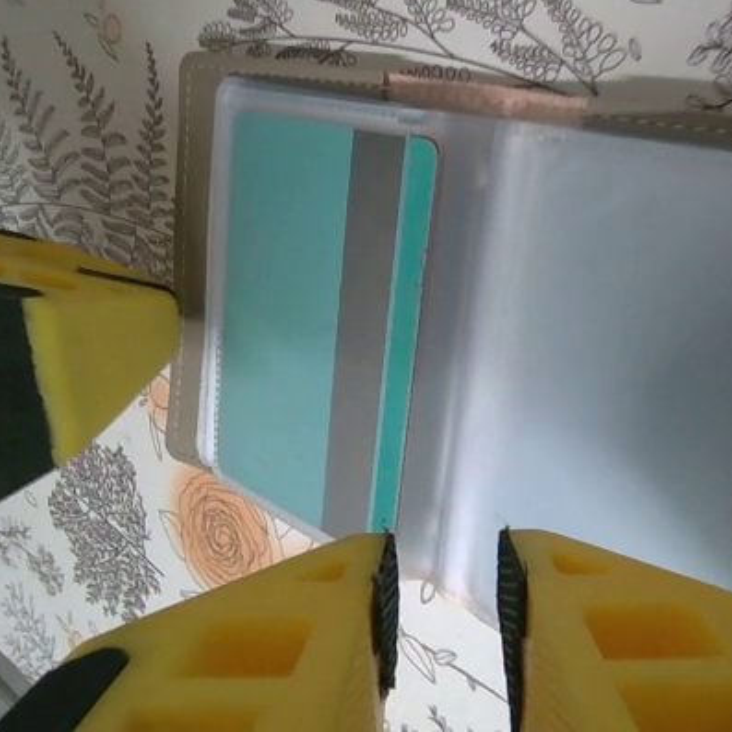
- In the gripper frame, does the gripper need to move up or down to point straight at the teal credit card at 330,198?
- Go up.
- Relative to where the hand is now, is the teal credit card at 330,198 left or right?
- I'd say left.
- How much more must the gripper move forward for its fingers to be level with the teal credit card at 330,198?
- The teal credit card at 330,198: 2.7 inches.
